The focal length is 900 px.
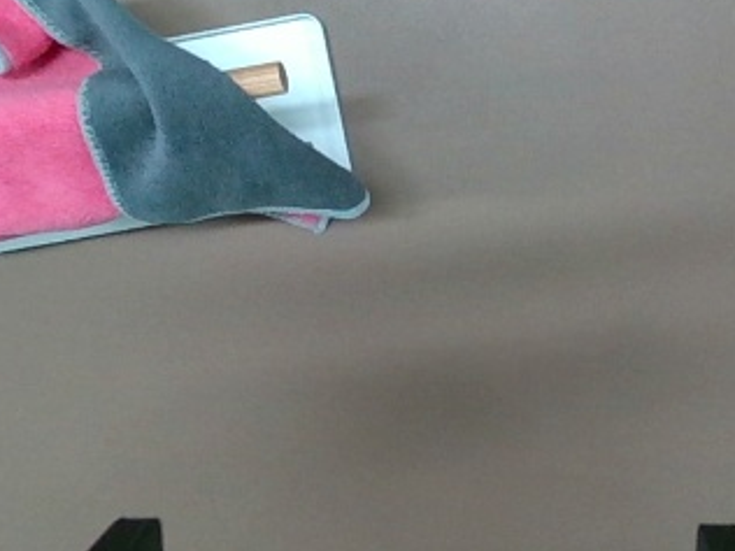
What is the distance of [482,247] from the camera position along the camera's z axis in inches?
21.41

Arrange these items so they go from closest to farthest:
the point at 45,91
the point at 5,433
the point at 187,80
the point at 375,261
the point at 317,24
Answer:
the point at 187,80 < the point at 45,91 < the point at 317,24 < the point at 375,261 < the point at 5,433

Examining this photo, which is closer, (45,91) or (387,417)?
(45,91)

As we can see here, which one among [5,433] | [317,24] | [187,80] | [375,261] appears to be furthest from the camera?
[5,433]

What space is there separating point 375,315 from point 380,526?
0.140 m

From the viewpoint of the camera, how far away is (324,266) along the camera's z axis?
1.834 feet

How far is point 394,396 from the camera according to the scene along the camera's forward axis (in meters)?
0.573

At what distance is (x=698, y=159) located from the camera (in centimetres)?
51.4

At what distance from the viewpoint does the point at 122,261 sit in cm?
57.5

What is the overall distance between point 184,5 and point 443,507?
34.7cm

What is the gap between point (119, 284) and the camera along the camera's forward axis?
1.897 feet

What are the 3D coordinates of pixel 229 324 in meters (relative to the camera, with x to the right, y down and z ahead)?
(-0.083, 0.029, 0.575)

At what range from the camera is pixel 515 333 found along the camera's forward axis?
554 mm

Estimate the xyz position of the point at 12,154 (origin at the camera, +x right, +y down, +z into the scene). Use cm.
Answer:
(-15.5, -5.4, 41.9)

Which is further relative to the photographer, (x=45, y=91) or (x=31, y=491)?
(x=31, y=491)

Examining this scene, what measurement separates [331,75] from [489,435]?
0.796ft

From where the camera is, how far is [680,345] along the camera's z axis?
54.2 cm

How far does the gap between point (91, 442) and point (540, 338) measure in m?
0.290

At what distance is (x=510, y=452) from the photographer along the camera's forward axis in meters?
0.572

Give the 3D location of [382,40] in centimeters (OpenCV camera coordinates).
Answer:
(0.9, -13.8, 52.2)

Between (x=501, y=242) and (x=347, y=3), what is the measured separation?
168mm

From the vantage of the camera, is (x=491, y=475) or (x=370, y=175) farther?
(x=491, y=475)

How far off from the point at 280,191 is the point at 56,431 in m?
0.263
